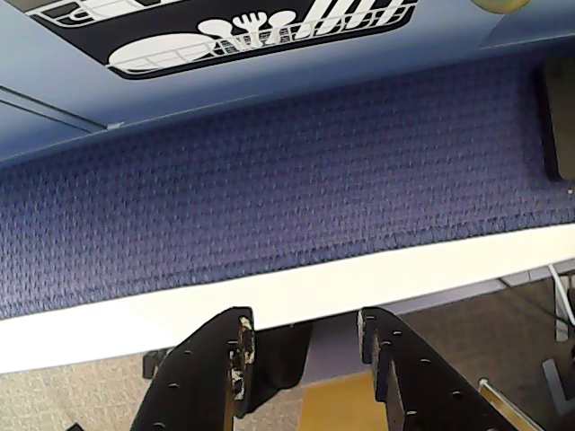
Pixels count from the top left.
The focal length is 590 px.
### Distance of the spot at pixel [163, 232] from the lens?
approximately 12 inches

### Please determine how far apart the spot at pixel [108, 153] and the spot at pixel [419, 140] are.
approximately 6 inches

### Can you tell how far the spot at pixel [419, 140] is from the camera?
approximately 12 inches

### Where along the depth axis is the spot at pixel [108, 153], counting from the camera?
approximately 12 inches

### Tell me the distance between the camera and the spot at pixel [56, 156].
approximately 12 inches

